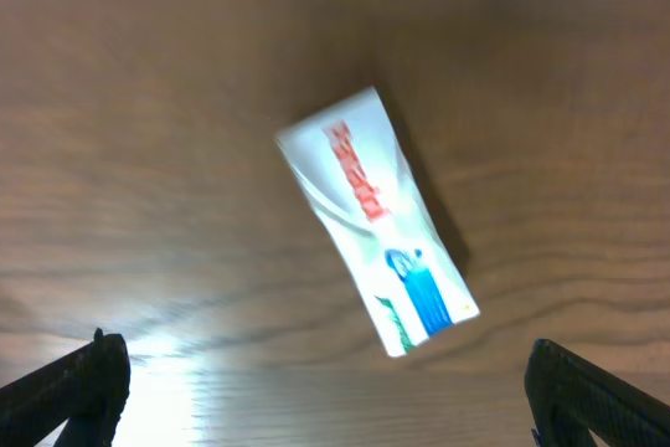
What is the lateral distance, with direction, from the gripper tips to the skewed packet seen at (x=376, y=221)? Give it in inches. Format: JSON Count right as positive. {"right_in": 0.9}
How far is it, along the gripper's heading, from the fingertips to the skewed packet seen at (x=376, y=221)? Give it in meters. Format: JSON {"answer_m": 0.099}
